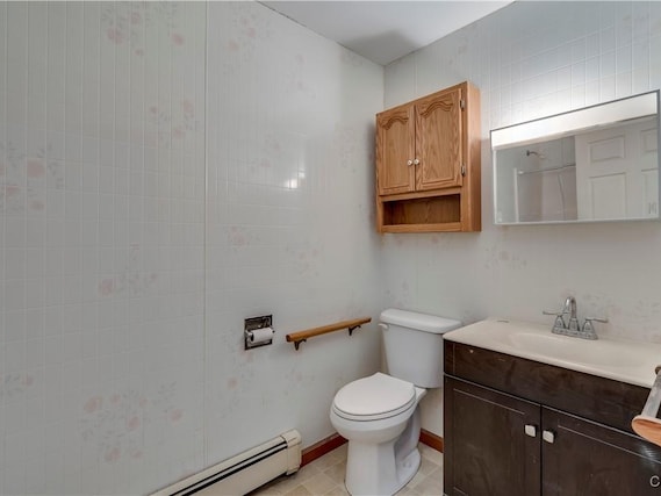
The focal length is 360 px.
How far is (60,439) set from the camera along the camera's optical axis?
1.28 metres

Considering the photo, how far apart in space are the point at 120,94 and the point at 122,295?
0.78m

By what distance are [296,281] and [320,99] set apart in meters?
1.05

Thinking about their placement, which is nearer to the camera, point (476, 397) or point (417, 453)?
point (476, 397)

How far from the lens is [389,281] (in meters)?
2.42

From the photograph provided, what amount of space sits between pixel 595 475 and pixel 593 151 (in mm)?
1244

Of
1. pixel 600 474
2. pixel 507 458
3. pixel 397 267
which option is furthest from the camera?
pixel 397 267

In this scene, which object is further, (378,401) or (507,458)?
(378,401)

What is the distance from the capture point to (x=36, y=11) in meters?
1.23

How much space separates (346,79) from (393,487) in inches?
88.9

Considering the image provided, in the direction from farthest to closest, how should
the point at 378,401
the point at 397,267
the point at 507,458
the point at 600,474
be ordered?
1. the point at 397,267
2. the point at 378,401
3. the point at 507,458
4. the point at 600,474

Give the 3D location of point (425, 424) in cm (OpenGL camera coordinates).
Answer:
(58, -107, -221)

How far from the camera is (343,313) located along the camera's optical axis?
2.22m

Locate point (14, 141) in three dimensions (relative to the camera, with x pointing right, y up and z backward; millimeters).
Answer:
(-1049, 355, -1187)

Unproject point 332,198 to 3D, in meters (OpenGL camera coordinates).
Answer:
(0.01, 0.30, -2.16)

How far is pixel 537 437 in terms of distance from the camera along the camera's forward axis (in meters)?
1.37

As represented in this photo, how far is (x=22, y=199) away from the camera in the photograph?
120 centimetres

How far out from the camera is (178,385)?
5.08ft

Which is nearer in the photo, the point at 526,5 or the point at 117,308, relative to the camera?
the point at 117,308

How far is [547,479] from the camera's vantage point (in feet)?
4.43

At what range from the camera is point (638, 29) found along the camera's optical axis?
1.47 meters

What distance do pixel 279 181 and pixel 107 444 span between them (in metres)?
1.35

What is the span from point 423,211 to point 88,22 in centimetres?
183
